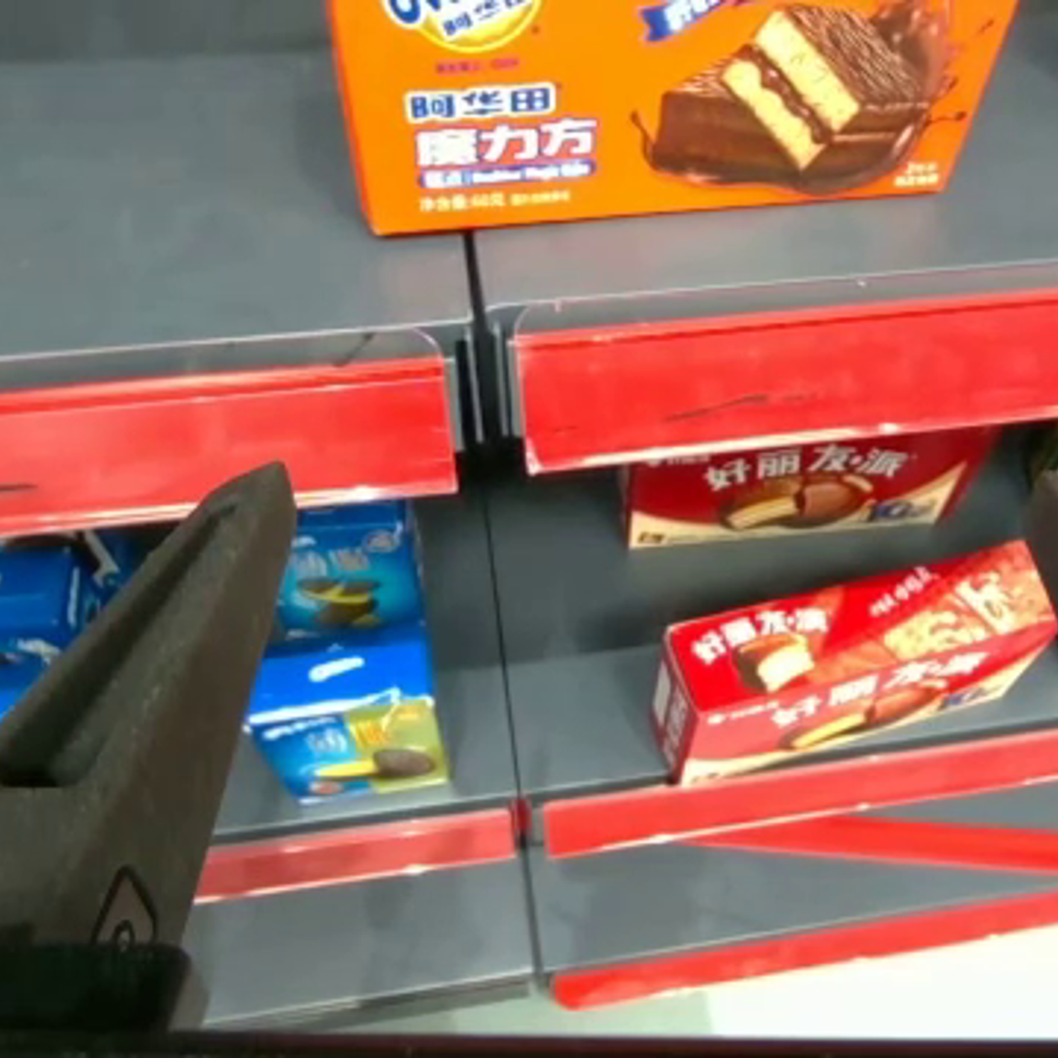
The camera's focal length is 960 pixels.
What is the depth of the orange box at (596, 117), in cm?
28.5
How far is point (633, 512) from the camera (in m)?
0.67
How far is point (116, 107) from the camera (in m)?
0.32
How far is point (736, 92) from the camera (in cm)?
27.5
